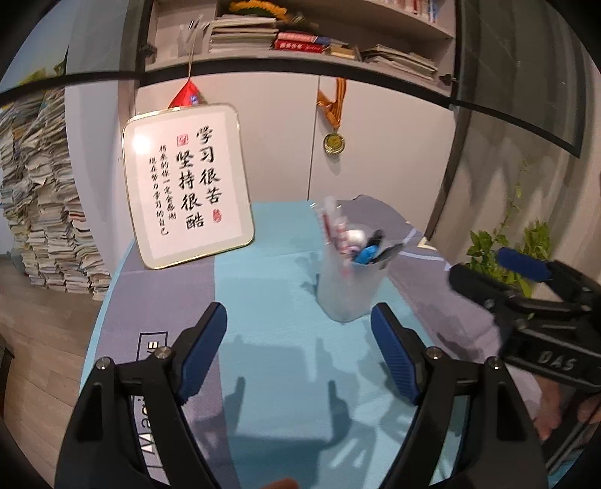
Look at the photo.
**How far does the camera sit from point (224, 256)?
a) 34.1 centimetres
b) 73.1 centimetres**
a)

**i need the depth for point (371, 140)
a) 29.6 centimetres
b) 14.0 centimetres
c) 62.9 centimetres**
c)

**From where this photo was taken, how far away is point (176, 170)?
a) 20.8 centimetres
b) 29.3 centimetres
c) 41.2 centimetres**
b)

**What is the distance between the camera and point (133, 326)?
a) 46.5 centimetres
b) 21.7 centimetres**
b)

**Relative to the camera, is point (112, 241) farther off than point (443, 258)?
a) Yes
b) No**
a)

